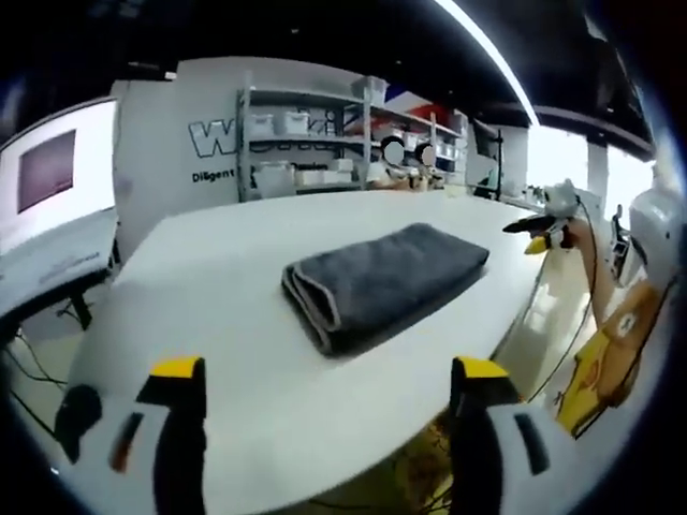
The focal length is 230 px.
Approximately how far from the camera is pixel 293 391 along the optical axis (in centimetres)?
16.5

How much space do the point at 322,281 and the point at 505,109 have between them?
610.9 cm

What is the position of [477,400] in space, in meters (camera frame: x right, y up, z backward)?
(0.053, -0.054, -0.060)

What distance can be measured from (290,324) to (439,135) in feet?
17.322

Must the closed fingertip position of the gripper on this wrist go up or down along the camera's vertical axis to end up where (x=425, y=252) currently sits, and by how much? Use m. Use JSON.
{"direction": "up", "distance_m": 0.059}

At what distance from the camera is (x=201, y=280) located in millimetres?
338

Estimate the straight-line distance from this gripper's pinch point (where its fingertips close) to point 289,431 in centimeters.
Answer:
8.6

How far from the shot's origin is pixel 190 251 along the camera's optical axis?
46.4 cm

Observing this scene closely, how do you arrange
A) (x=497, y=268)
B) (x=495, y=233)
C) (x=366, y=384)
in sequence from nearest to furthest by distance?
(x=366, y=384) < (x=497, y=268) < (x=495, y=233)

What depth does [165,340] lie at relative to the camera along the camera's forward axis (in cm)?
19.8

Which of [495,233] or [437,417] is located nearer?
[437,417]

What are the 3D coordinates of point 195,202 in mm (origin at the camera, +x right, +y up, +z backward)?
(-1684, 655, -2243)

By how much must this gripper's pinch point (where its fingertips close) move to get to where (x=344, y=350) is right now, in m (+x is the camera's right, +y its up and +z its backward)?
(0.009, -0.043, -0.089)

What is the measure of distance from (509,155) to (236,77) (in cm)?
596.8

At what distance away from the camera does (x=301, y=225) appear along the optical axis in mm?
642

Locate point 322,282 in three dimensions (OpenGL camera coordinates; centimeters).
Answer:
(-1.8, -3.0, -26.8)

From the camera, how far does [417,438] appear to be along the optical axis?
126 millimetres

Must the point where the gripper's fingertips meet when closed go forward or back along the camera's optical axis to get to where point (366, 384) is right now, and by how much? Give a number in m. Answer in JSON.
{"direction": "forward", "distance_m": 0.048}

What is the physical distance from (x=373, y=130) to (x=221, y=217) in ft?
10.784

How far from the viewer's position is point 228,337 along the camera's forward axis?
0.221 m

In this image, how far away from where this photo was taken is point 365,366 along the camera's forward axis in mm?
193

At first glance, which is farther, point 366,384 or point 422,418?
point 366,384

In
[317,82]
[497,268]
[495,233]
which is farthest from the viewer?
[317,82]

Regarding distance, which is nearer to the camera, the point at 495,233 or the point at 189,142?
the point at 495,233

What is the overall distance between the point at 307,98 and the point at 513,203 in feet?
10.027

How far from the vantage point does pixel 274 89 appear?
5.891 ft

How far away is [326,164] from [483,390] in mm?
3303
